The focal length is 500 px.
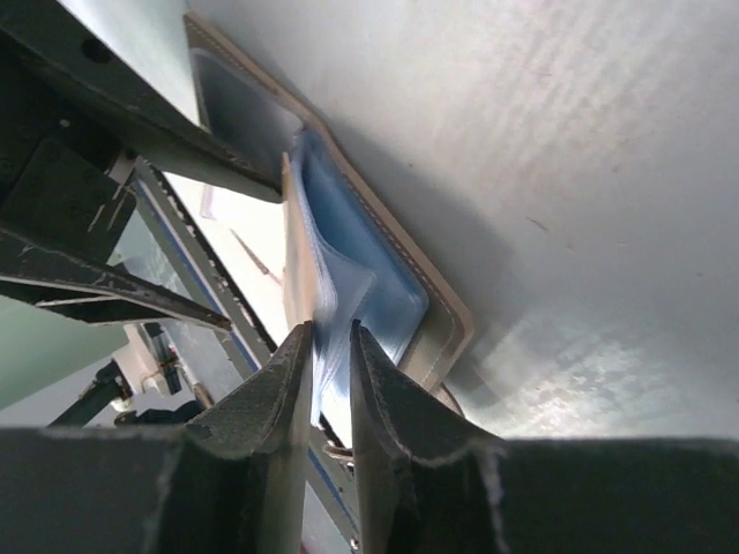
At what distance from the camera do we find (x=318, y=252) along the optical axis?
5.38 inches

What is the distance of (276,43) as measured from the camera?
156 millimetres

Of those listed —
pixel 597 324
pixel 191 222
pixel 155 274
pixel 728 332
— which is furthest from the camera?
pixel 155 274

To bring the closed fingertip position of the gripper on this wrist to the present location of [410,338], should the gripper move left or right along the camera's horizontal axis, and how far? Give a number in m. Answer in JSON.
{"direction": "right", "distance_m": 0.023}

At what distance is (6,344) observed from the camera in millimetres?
1534

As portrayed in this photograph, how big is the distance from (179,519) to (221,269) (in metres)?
0.325

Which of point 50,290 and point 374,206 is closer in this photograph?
point 374,206

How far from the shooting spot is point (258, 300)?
0.304 metres

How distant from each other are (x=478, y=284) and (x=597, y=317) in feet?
0.107

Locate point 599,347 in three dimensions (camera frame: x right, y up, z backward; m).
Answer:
(0.050, -0.016, -0.112)

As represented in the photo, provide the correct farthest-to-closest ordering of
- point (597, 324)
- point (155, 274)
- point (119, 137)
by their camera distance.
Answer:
point (155, 274), point (119, 137), point (597, 324)

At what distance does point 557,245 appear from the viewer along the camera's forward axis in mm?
108

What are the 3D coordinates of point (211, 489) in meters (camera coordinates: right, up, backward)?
(-0.013, -0.017, -0.040)

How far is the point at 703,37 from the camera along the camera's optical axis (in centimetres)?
7.2

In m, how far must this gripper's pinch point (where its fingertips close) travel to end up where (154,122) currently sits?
0.094

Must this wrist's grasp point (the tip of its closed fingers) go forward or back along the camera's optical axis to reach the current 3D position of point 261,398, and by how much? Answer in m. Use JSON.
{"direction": "back", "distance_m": 0.062}

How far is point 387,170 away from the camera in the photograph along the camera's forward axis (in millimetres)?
142

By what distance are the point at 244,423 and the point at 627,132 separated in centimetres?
7.9

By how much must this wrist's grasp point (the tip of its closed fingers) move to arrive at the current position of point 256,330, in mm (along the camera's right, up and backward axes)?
(-65, -20, -188)

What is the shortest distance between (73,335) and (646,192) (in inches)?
75.46

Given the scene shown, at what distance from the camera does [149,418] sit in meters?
1.106

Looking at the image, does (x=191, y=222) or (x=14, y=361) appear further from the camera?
(x=14, y=361)

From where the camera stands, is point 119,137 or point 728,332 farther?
point 119,137

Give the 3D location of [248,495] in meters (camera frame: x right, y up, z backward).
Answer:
(-0.011, -0.021, -0.046)

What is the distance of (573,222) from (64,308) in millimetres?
191

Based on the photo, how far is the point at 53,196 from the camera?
182 millimetres
